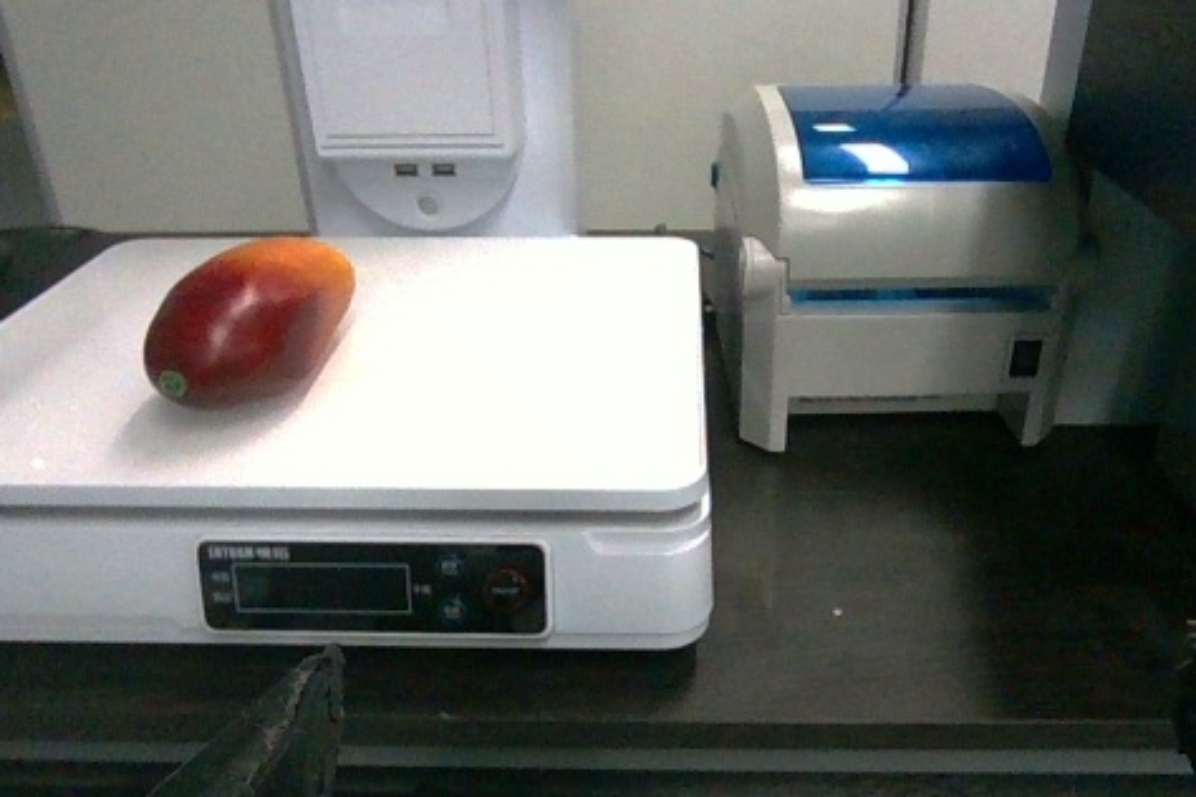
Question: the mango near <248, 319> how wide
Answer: 7.7 centimetres

